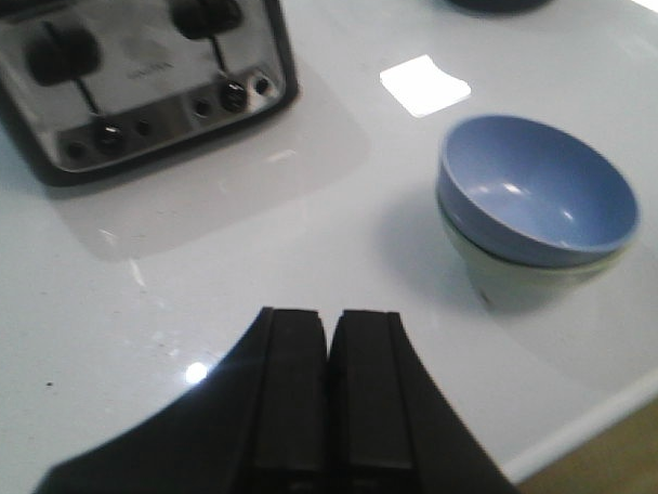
**Let me check the distance from the spot at pixel 31,225 to the spot at pixel 564,35. Use mm. A rough figure will do.**
roughly 578 millimetres

**distance camera the spot at pixel 369,56
Use mm. A rough figure will do.**
Around 598 millimetres.

**Between the spot at pixel 31,225 and the spot at pixel 154,12, which is at greater depth?**
It's the spot at pixel 31,225.

**What distance separates the spot at pixel 369,56 from the spot at pixel 2,242? Use mm. A rough figure will do.**
Around 412 millimetres, point to point.

**The spot at pixel 2,242 vs the spot at pixel 49,78, which is nearer the lens?**
The spot at pixel 49,78 is closer to the camera.

**How far is the spot at pixel 162,86 from me, looking through this camera? Use mm. A rough figure will do.**
Roughly 454 millimetres.

**Let me know the depth of the spot at pixel 564,35. Use mm. A rough figure will do.**
586 millimetres.

**If you measured straight from the spot at pixel 162,86 to the spot at pixel 154,12 with a ruler, what would you get? Use mm. A rough figure will do.**
63 millimetres or so.

